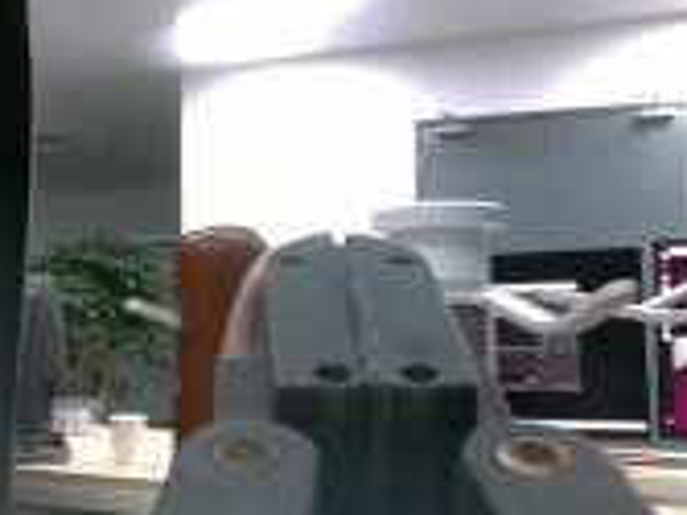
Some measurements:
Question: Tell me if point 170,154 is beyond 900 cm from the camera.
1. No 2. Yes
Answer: 1

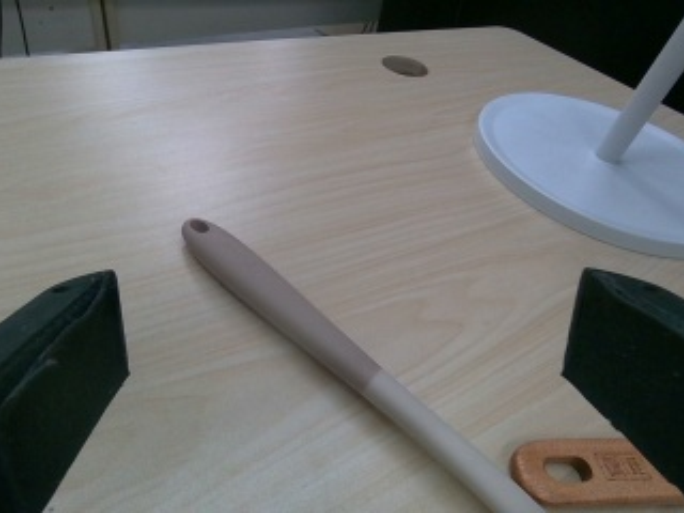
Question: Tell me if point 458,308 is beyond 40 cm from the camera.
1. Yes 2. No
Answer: 2

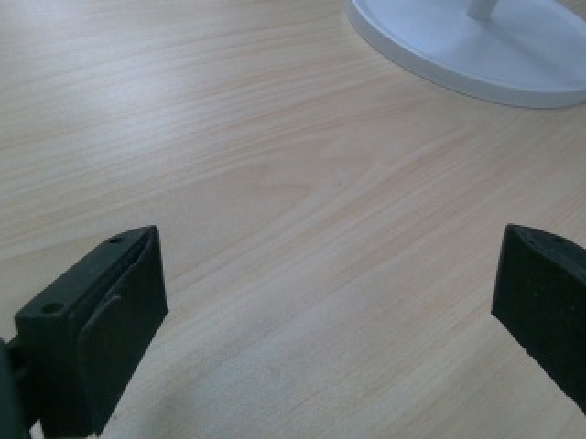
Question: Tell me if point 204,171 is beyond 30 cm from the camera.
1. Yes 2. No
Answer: 2

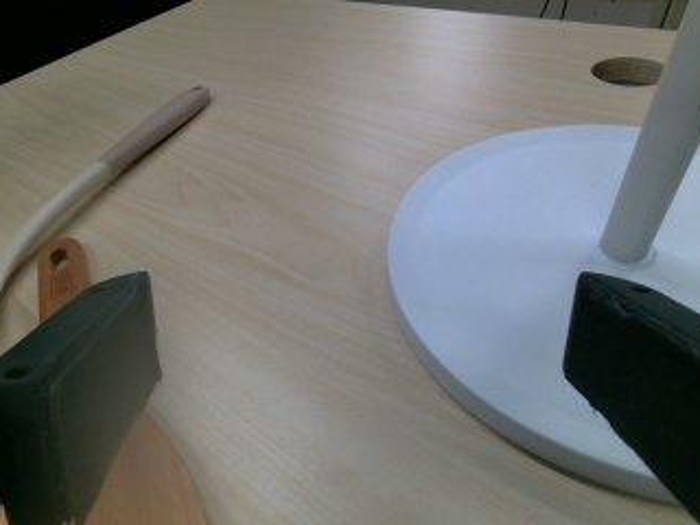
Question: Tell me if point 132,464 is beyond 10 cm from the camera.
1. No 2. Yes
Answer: 2

